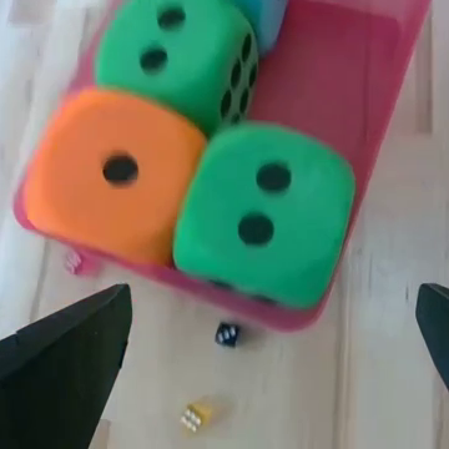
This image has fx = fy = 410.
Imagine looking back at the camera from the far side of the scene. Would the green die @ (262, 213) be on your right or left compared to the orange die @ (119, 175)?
left
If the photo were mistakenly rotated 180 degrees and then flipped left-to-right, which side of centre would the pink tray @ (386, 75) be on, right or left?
right
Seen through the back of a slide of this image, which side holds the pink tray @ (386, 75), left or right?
left
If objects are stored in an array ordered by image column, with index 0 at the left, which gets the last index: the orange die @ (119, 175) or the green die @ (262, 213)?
the green die
